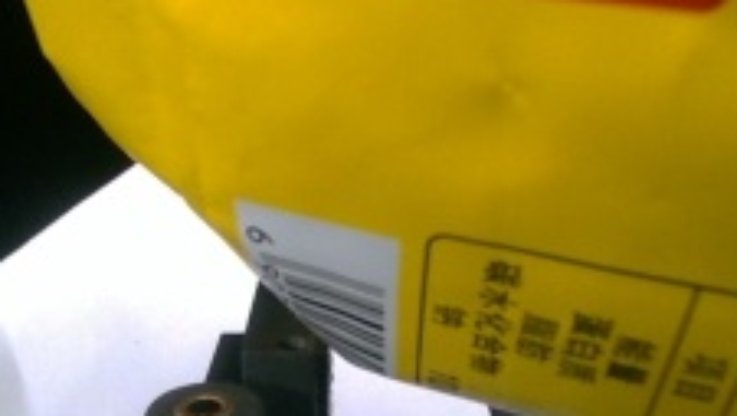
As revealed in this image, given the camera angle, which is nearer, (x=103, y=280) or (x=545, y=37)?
(x=545, y=37)

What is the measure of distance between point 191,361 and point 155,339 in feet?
0.097

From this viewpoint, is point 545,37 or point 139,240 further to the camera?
point 139,240

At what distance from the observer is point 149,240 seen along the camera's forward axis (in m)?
0.390

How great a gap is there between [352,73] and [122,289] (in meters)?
0.332

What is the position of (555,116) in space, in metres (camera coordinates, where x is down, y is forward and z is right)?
(-0.007, 0.059, 0.015)

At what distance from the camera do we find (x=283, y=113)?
0.219 ft

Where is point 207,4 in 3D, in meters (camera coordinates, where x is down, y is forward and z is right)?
(-0.015, 0.054, -0.012)

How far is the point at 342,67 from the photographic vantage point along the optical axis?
0.064 meters

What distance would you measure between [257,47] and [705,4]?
35mm

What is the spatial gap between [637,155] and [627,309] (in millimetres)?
15

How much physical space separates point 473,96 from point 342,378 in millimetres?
227

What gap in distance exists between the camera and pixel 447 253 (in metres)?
0.056

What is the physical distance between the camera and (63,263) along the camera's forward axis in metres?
0.401

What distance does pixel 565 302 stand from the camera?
54mm

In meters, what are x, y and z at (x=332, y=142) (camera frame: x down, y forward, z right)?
(-0.006, 0.066, -0.003)

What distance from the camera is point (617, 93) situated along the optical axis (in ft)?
0.185

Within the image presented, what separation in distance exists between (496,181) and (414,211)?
0.035 feet

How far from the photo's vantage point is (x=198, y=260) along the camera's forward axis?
361 millimetres

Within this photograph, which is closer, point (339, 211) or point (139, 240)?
point (339, 211)

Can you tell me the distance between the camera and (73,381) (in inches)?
12.88
